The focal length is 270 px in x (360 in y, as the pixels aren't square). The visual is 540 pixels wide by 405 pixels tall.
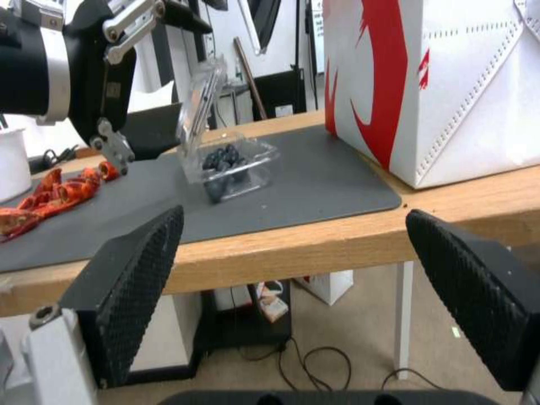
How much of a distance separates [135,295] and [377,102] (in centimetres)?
27.1

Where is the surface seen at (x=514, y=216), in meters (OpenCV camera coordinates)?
(0.166, 0.007, 0.185)

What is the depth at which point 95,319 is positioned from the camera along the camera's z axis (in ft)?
0.221

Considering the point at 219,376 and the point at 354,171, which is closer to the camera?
the point at 354,171

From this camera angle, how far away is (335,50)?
1.243ft

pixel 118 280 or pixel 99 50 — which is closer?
pixel 118 280

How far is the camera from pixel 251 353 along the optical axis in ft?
3.867

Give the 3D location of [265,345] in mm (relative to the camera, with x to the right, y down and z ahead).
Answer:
(-27, 462, 1177)

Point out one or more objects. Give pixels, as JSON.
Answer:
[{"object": "lid", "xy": [197, 107]}]

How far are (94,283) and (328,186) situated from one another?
0.248m

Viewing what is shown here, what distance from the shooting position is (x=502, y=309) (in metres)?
0.073

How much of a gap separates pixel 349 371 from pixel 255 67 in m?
2.264

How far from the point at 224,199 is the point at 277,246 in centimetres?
11.8

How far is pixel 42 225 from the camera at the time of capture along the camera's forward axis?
0.349m

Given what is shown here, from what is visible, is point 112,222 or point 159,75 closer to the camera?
point 112,222

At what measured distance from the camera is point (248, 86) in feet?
8.384

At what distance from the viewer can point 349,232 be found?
0.212 m

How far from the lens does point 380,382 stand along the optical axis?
100.1cm
